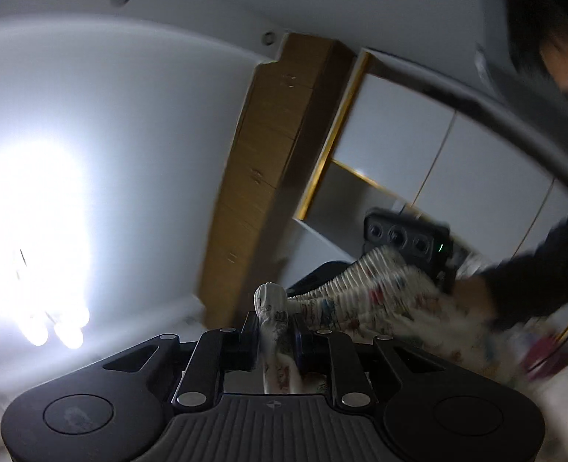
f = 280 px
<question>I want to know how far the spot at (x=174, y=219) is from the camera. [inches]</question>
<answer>80.3 in</answer>
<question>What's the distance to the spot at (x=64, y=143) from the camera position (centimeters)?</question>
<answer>108.5 cm</answer>
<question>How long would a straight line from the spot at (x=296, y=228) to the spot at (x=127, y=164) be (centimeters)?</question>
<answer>144.8 cm</answer>
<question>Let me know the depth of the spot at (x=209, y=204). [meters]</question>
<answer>2.229 m</answer>
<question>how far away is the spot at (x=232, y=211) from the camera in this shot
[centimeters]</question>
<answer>214.6 cm</answer>
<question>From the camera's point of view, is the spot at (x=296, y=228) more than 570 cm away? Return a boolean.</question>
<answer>false</answer>
